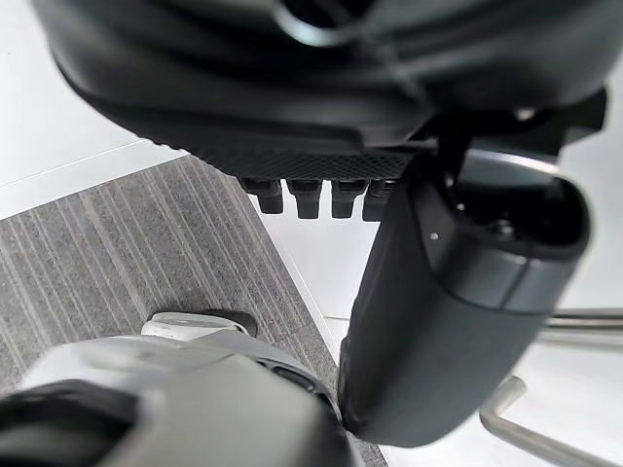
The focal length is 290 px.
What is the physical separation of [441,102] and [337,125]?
1.7 centimetres

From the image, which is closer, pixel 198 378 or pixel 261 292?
pixel 198 378

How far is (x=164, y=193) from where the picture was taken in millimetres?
642

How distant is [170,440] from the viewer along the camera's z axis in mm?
65

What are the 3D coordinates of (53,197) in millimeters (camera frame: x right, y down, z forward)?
(-535, -100, 567)

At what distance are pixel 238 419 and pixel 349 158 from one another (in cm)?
7.5

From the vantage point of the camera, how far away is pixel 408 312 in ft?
0.172

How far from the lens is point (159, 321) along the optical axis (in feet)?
1.889

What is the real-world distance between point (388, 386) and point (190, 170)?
2.336ft

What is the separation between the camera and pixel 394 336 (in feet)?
0.187

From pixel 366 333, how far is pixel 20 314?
0.768m

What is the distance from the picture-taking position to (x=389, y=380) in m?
0.063

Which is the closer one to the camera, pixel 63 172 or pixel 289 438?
pixel 289 438

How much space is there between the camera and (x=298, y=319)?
2.208ft

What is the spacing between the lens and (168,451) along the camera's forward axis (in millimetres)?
64

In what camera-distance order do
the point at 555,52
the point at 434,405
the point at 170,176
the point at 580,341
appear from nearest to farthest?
the point at 555,52, the point at 434,405, the point at 580,341, the point at 170,176

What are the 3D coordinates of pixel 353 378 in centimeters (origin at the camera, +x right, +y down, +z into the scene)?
(0.7, 3.4, 7.5)

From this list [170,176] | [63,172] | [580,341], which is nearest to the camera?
[580,341]

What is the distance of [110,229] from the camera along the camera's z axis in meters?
0.604

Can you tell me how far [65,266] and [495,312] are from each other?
76.0 centimetres

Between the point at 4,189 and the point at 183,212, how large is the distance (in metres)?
0.282

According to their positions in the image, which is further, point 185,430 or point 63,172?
point 63,172

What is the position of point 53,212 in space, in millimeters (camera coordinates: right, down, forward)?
(-547, -72, 580)
